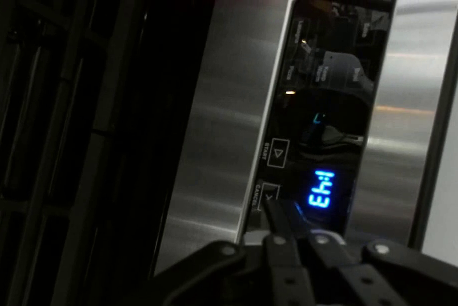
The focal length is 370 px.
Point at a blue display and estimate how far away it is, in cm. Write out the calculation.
Pixel: (318, 201)
Opposite edges: (317, 207), (324, 170)
Size in the image = √((324 − 317)² + (207 − 170)²) = 38 px
Physical size ≈ 2.3 cm
Distance = focal length × physical size ÷ size in the image = 370 × 2.3 ÷ 38 = 22.4 cm
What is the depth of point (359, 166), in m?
0.22
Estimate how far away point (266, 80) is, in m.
0.26
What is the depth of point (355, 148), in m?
0.22
